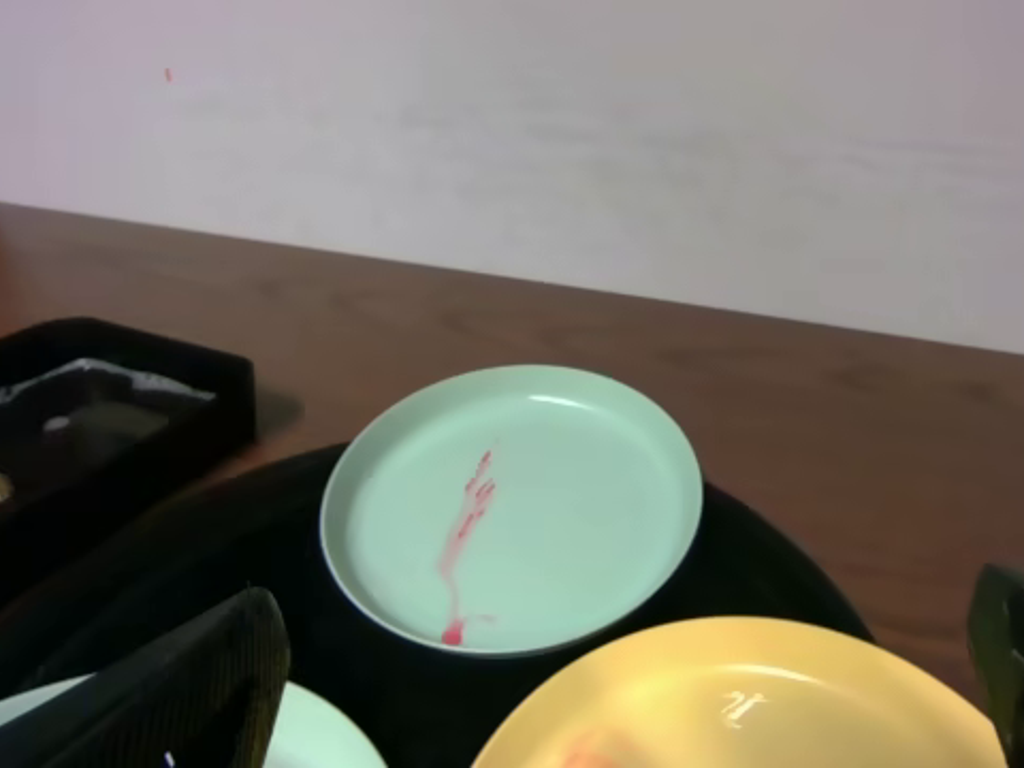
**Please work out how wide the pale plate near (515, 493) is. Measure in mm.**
Best guess: 179 millimeters.

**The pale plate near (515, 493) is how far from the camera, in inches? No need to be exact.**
Looks like 14 inches.

